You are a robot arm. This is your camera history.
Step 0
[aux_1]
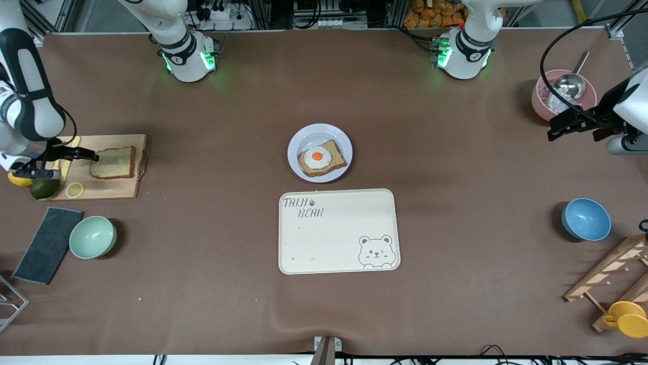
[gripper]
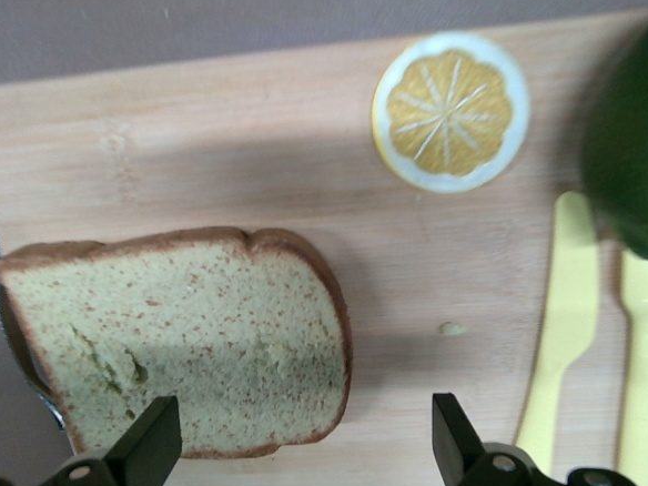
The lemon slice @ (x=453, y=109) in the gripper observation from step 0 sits 16 cm from the camera.
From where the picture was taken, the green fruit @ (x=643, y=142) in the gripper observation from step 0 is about 12 cm away.
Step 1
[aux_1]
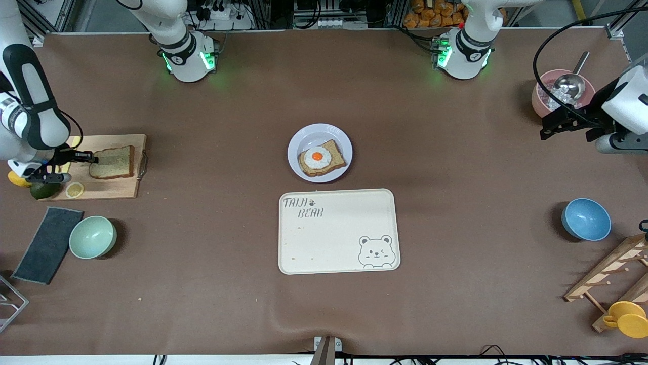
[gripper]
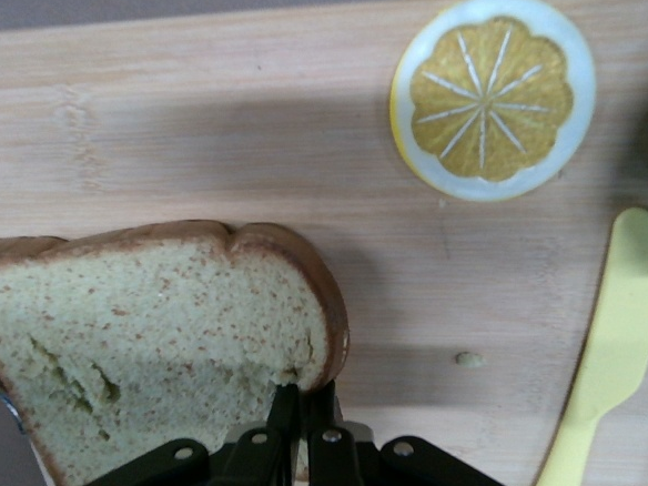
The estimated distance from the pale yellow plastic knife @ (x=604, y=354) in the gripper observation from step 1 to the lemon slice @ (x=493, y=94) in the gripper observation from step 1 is 10 cm.
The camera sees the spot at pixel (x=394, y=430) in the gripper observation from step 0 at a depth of 21 cm.
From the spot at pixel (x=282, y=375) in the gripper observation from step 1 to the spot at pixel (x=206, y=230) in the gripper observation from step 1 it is 6 cm.
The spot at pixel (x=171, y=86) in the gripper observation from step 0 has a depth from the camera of 17 cm.
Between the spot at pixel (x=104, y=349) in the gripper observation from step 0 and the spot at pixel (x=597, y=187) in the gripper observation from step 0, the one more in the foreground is the spot at pixel (x=597, y=187) in the gripper observation from step 0.
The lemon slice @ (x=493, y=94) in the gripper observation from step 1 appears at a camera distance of 12 cm.
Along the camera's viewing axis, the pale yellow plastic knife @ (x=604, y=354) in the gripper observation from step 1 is 15 cm out.
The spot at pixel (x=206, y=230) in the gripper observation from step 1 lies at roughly 14 cm from the camera.
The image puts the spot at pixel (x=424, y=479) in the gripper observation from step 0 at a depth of 22 cm.
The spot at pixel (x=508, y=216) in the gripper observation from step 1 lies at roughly 14 cm from the camera.
